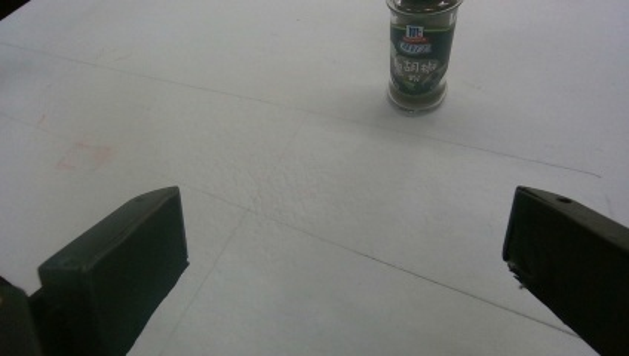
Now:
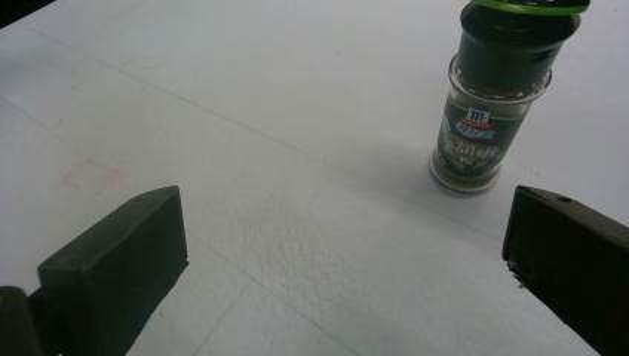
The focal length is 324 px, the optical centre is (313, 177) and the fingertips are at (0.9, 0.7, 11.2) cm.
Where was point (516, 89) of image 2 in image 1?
[440, 0]
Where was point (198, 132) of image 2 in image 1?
[178, 104]
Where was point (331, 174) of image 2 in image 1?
[305, 117]
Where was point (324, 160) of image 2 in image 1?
[297, 107]
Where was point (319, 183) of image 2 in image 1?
[295, 125]
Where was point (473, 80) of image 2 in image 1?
[407, 1]
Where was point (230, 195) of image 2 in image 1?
[217, 148]
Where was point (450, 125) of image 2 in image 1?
[395, 48]
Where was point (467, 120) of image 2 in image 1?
[407, 38]
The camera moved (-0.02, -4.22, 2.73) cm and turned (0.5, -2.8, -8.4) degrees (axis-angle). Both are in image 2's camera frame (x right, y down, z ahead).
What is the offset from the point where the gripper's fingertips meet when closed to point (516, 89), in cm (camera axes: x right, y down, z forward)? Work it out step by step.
Same point in image 1: (440, 0)
Lens distortion: small
With the camera's turn undone = (440, 0) rotated by (-0.5, 2.8, 8.4) degrees = (483, 22)
Shift in y = 22 − 89 = -67 px
Pixels from centre = 22 − 177 = -155 px
Depth = (focal length × move down − pixels from centre × move ahead) ÷ shift = (324 × (-4.22) − (-155) × 2.73) ÷ (-67) = (-1367.28 − (-423.15)) ÷ (-67) = -944.13 ÷ (-67) = 14.1 cm
Right of the camera = (x − centre x) × depth ÷ focal length = (516 − 313) × 14.1 ÷ 324 = 8.8 cm
Down from the camera = (y − centre y) × depth ÷ focal length = (89 − 177) × 14.1 ÷ 324 = -3.8 cm
From the fingertips = (right, down, depth) − fingertips = (8.8, -3.8, 14.1) − (0.9, 0.7, 11.2) = (7.9, -4.5, 2.9) cm
Between the fingers? no
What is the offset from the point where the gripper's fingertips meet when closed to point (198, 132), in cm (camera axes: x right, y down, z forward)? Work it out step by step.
Same point in image 1: (178, 104)
Lens distortion: small
With the camera's turn undone = (178, 104) rotated by (-0.5, 2.8, 8.4) degrees = (208, 91)
Shift in y = 91 − 132 = -41 px
Pixels from centre = 91 − 177 = -86 px
Depth = (focal length × move down − pixels from centre × move ahead) ÷ shift = (324 × (-4.22) − (-86) × 2.73) ÷ (-41) = (-1367.28 − (-234.78)) ÷ (-41) = -1132.5 ÷ (-41) = 27.6 cm
Right of the camera = (x − centre x) × depth ÷ focal length = (198 − 313) × 27.6 ÷ 324 = -9.8 cm
Down from the camera = (y − centre y) × depth ÷ focal length = (132 − 177) × 27.6 ÷ 324 = -3.8 cm
From the fingertips = (right, down, depth) − fingertips = (-9.8, -3.8, 27.6) − (0.9, 0.7, 11.2) = (-10.7, -4.5, 16.4) cm
Between the fingers? no
